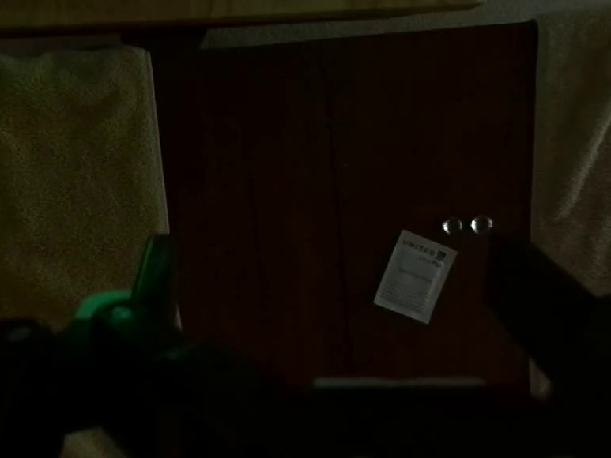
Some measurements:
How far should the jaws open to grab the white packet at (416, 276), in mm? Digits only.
58
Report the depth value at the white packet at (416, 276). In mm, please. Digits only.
559
